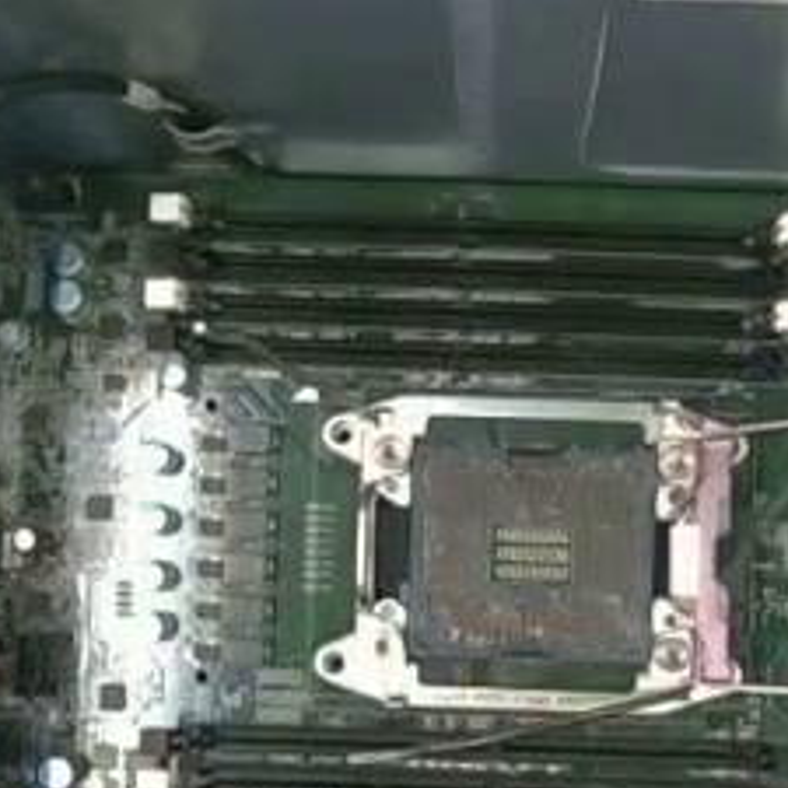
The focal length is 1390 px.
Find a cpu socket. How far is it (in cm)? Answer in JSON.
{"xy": [541, 537], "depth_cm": 33.9}
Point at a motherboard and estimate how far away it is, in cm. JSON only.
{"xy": [341, 558], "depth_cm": 34.1}
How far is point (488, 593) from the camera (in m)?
0.338
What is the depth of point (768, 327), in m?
0.337
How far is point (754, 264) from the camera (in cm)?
34.0
